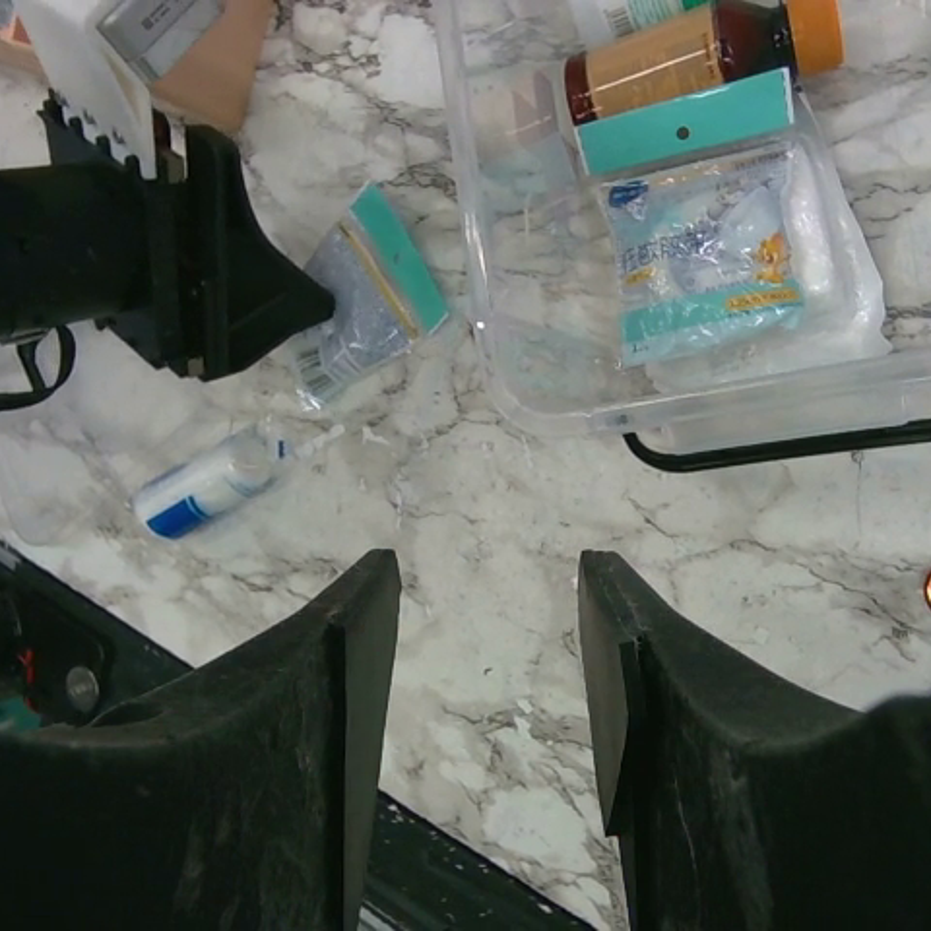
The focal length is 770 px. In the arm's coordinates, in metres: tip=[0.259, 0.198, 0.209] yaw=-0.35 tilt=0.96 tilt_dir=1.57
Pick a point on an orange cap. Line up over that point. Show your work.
Orange cap: at (815, 43)
Where the gripper would land: (699, 509)
Offset right in the image ~ 0.050 m
Offset up in the image ~ 0.167 m
Image right, in the arm's axes = (cos(yaw), sin(yaw)) = (cos(-0.35), sin(-0.35)) = (0.939, -0.343)
Image up, in the arm's axes = (-sin(yaw), cos(yaw)) = (0.343, 0.939)
Move = offset right * image right + offset up * image up = 0.050 * (0.939, -0.343) + 0.167 * (0.343, 0.939) = (0.104, 0.140) m
Goal = tip + move = (0.259, 0.198) + (0.104, 0.140) = (0.363, 0.338) m
Length of the move = sqrt(0.104**2 + 0.140**2) = 0.174 m
Lined up before moving (within 0.02 m)? 0.174 >= 0.02, so no
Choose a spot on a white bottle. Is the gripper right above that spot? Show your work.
White bottle: at (241, 466)
Where the gripper would land: (699, 509)
Offset right in the image ~ -0.231 m
Offset up in the image ~ 0.018 m
Image right, in the arm's axes = (cos(yaw), sin(yaw)) = (cos(-0.35), sin(-0.35)) = (0.939, -0.343)
Image up, in the arm's axes = (-sin(yaw), cos(yaw)) = (0.343, 0.939)
Move = offset right * image right + offset up * image up = -0.231 * (0.939, -0.343) + 0.018 * (0.343, 0.939) = (-0.211, 0.096) m
Goal = tip + move = (0.259, 0.198) + (-0.211, 0.096) = (0.048, 0.294) m
Length of the move = sqrt((-0.211)**2 + 0.096**2) = 0.232 m
Lined up (within 0.02 m)? 0.232 >= 0.02, so no
